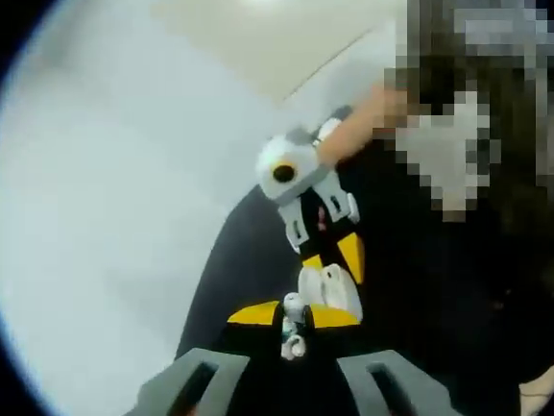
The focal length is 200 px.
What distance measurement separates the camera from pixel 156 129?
670 millimetres

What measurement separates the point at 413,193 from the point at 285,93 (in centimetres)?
57.2

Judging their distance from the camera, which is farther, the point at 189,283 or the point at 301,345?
the point at 189,283

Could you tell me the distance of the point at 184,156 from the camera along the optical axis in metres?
0.748

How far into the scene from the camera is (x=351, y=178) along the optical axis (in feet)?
0.945

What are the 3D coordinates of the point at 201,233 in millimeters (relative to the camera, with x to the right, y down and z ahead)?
(-302, 102, 764)

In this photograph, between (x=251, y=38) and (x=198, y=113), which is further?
(x=198, y=113)

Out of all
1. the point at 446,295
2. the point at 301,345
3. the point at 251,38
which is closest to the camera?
the point at 446,295

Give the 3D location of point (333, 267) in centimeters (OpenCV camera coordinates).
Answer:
(4.9, 5.2, 16.7)

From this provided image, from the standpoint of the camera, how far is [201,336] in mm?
361

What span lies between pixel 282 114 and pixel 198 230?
1.757 ft

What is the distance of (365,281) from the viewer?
0.163m

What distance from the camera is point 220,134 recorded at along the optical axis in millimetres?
696

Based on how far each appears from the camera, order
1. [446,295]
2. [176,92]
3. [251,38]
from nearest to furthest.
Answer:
[446,295] < [251,38] < [176,92]

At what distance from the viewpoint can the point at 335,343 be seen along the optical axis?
65 mm

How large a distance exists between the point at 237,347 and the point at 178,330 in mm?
610

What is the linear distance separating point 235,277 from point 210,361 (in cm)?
37.6

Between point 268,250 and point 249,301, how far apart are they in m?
0.101

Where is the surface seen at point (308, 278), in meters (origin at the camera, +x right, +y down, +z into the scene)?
(0.027, 0.061, 0.169)

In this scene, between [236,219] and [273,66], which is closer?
[273,66]

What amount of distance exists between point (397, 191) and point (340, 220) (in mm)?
76

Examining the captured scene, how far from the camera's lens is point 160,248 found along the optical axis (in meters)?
0.601

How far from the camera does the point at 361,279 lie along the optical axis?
0.532ft
